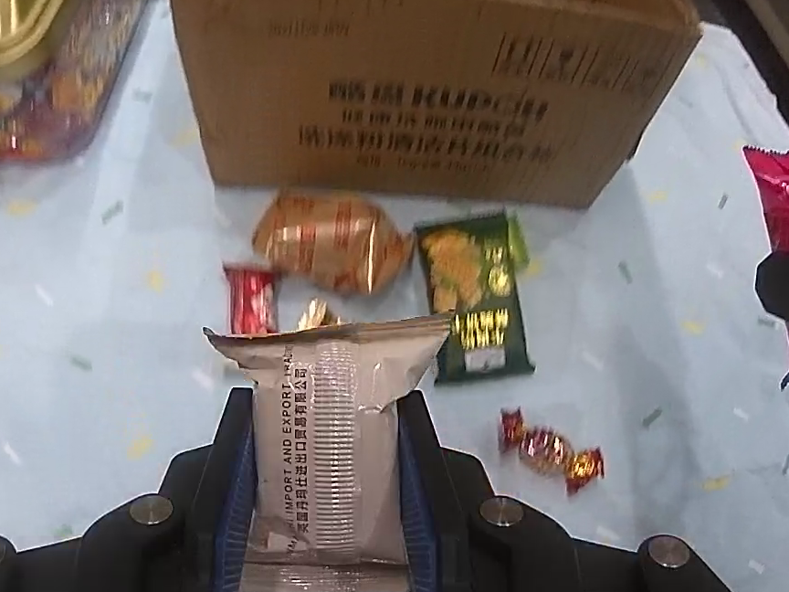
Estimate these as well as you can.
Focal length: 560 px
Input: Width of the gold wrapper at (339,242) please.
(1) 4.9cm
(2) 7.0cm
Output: (1)
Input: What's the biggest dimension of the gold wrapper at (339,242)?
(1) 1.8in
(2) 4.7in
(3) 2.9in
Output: (3)
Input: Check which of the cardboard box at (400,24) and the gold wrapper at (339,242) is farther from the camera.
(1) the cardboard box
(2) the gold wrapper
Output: (2)
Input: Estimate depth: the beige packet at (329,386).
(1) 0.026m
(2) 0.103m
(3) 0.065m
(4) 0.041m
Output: (2)
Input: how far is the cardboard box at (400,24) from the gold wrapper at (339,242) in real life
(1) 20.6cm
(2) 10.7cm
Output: (2)
